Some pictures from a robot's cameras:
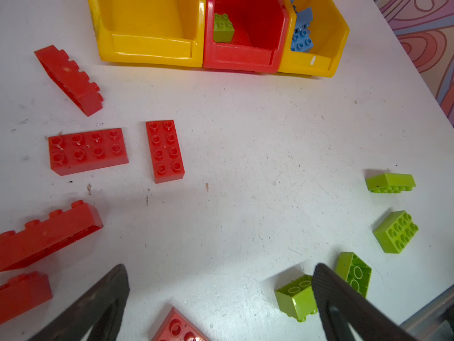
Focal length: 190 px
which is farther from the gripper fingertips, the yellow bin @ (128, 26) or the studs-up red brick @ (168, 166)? The yellow bin
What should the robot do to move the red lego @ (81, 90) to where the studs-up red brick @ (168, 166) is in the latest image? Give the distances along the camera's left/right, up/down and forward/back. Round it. Right 0.08 m / down 0.07 m / forward 0.02 m
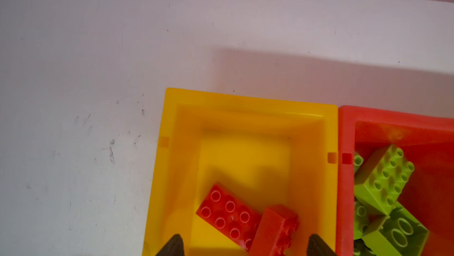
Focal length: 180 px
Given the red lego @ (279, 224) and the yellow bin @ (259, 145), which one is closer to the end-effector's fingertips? The red lego
